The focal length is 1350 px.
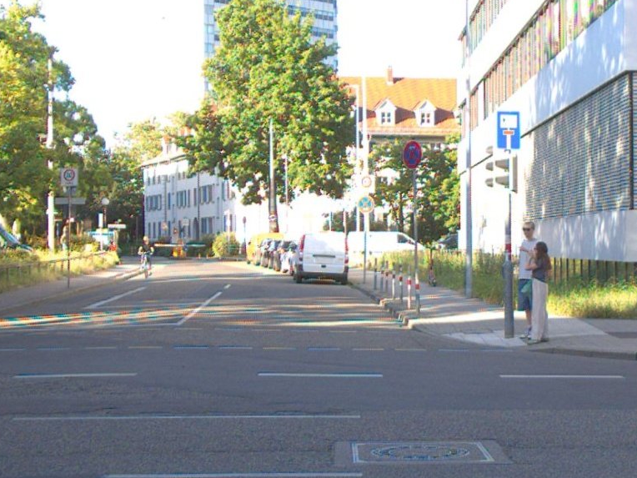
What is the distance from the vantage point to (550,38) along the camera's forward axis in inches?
1727

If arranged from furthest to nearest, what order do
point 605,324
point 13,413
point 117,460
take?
point 605,324
point 13,413
point 117,460

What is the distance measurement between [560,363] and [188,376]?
535 cm

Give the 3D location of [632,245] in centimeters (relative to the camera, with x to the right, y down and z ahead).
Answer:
(733, 15, 3108)

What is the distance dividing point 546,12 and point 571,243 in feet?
32.4

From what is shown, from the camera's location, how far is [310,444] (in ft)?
34.1

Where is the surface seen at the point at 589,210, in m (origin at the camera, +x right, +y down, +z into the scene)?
(7.51, -0.74, 37.05)

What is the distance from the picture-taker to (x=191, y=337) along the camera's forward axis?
74.3 ft

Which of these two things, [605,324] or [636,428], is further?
[605,324]

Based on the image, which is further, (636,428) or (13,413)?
(13,413)

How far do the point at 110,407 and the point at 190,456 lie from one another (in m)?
3.30

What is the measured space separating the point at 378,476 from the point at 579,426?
3.02m

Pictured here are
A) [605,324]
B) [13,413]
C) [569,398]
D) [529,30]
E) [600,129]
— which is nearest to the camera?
[13,413]

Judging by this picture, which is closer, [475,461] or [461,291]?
[475,461]

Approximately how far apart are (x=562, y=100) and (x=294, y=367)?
82.2 ft

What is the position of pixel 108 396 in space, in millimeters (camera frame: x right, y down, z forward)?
(-2141, 1539, 13933)

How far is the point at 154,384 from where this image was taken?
1495 cm

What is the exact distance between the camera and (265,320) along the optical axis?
27.7 metres

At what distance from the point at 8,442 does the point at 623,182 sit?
78.1ft

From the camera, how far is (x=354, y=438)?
10.7 m

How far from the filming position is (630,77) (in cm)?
3151

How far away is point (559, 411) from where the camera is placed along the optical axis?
492 inches

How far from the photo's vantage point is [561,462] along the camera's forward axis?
9.24 metres
